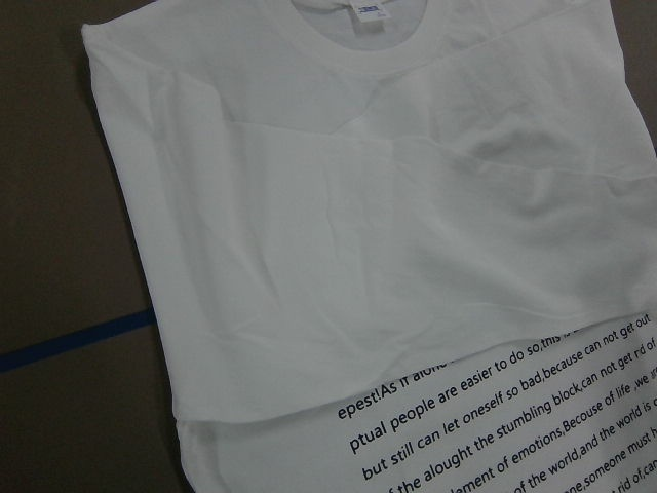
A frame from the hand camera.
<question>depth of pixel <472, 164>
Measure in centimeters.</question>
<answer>Roughly 40.6 centimeters.</answer>
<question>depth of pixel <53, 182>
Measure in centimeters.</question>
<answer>Roughly 30.4 centimeters.</answer>
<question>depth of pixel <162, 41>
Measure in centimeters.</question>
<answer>Roughly 34.4 centimeters.</answer>
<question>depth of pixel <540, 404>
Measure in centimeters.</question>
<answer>Roughly 38.6 centimeters.</answer>
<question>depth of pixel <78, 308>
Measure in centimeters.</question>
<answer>Roughly 29.3 centimeters.</answer>
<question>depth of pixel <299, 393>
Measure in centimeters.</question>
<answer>Roughly 31.7 centimeters.</answer>
